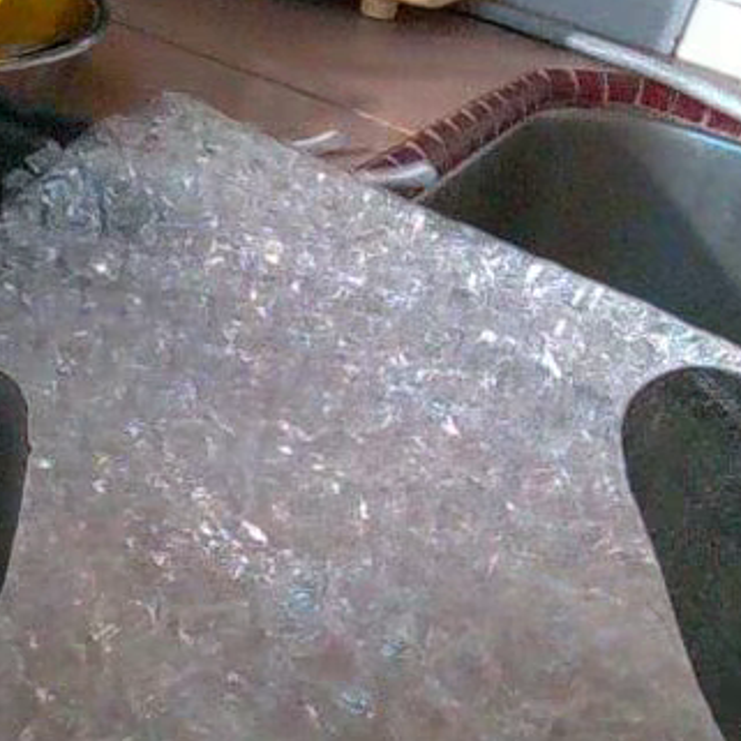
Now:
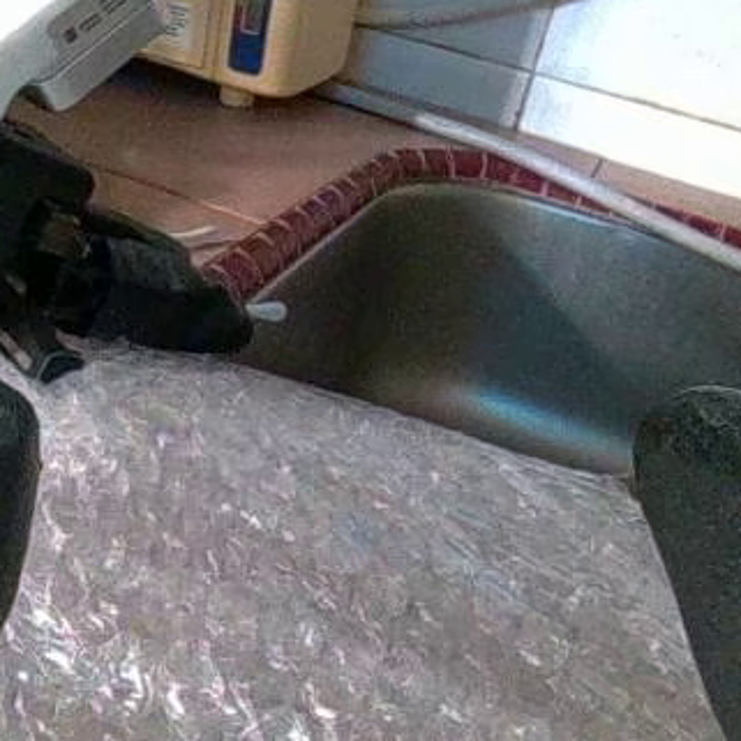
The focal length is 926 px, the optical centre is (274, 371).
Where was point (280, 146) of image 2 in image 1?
[425, 59]
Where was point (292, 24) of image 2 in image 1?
out of view
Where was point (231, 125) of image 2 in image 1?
[374, 35]
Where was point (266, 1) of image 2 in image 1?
out of view
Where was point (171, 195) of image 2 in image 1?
[316, 100]
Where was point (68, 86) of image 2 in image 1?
moved
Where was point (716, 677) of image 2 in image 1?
on the gripper
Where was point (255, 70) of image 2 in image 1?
out of view
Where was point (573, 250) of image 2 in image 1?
[732, 185]
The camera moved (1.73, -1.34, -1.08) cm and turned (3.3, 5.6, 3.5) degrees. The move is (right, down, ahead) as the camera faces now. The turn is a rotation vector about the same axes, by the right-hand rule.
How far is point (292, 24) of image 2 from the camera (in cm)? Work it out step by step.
Match in image 1: out of view, so can't triangulate
Estimated depth: about 44.3 cm
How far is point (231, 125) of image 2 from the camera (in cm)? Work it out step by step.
Match in image 1: (374, 35)
Lens distortion: small
With the camera's turn undone = (374, 35) rotated by (-3.3, -5.6, -3.5) degrees = (264, 93)
Disparity in x = 264 - 231 = 33 px
Pixels from centre = 264 - 274 = -10 px
Depth = (focal length * move right - pixels from centre * move ahead) / disparity = (926 * 1.73 - (-10) * (-1.08)) / 33 = (1601.98 - 10.8) / 33 = 1591.18 / 33 = 48.2 cm
